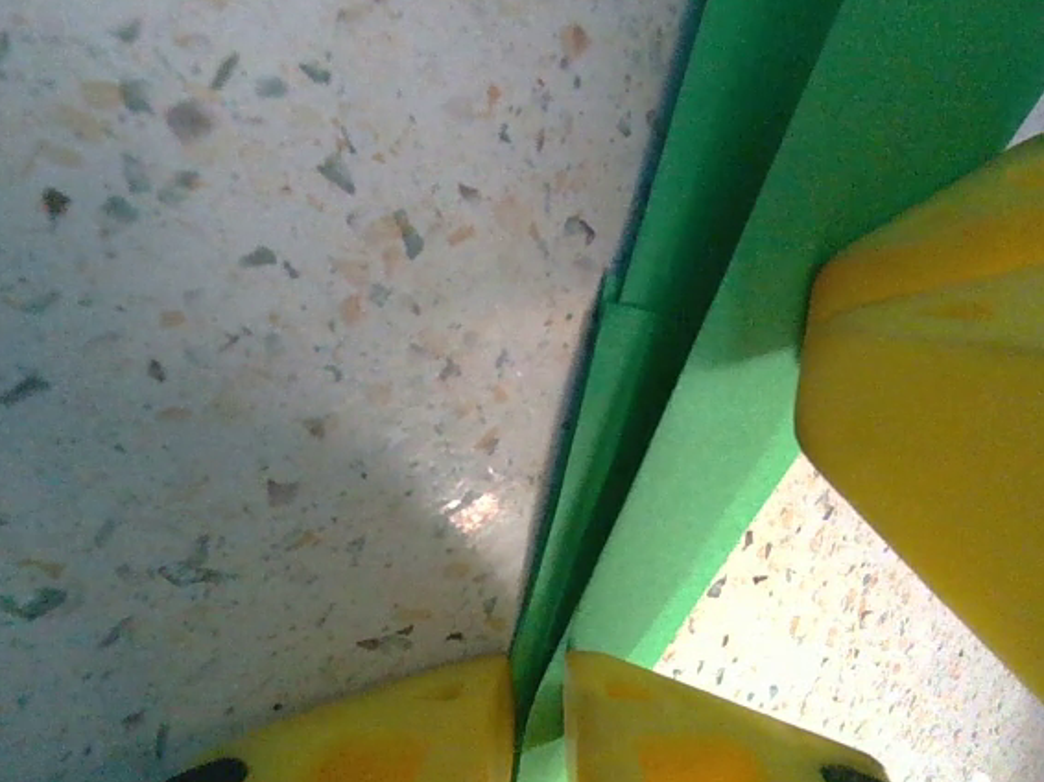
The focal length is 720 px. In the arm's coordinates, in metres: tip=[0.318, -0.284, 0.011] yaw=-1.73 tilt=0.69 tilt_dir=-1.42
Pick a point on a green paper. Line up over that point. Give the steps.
Green paper: pixel (932, 71)
Going straight down, the gripper lands at: (529, 688)
Gap right in the picture ≈ 0.041 m
Gap up in the picture ≈ 0.075 m
Picture right, in the arm's axes = (cos(yaw), sin(yaw)) = (cos(-1.73), sin(-1.73)) = (-0.159, -0.987)
Picture up, in the arm's axes = (-sin(yaw), cos(yaw)) = (0.987, -0.159)
Move = gap right × picture right + gap up × picture up = 0.041 × (-0.159, -0.987) + 0.075 × (0.987, -0.159) = (0.068, -0.052) m
Goal = tip + move = (0.318, -0.284) + (0.068, -0.052) = (0.386, -0.336) m
Distance to move = √(0.068² + (-0.052)²) = 0.086 m
Lined up to begin with (within 0.02 m)? 0.086 ≥ 0.02, so no
